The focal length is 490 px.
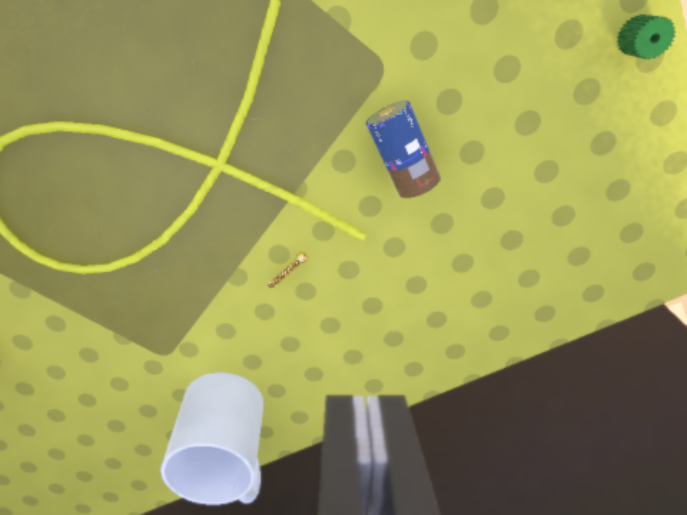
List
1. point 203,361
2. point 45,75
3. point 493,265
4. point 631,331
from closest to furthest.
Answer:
point 45,75, point 493,265, point 203,361, point 631,331

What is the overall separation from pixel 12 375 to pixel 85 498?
194 millimetres

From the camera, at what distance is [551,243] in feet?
1.386

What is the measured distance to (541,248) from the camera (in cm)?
42.4

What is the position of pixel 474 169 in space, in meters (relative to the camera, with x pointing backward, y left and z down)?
(-0.387, -0.100, -0.068)

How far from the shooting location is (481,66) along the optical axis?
13.78 inches

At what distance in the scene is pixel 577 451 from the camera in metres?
0.598

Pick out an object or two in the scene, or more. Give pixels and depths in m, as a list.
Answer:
- gear (646, 36): 0.326 m
- mug (218, 424): 0.423 m
- battery (404, 149): 0.342 m
- bolt (288, 269): 0.415 m

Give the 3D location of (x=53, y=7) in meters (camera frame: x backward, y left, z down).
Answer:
(-0.316, 0.192, -0.165)

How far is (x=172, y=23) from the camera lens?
12.80 inches

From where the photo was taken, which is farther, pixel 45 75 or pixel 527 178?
pixel 527 178

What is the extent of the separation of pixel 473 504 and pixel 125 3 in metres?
0.626

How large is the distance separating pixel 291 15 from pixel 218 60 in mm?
59

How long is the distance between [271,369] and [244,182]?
0.194 metres

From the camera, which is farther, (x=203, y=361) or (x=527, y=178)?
(x=203, y=361)

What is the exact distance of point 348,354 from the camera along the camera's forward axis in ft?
1.548

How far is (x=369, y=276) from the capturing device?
1.412 ft

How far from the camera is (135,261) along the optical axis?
40.5 centimetres
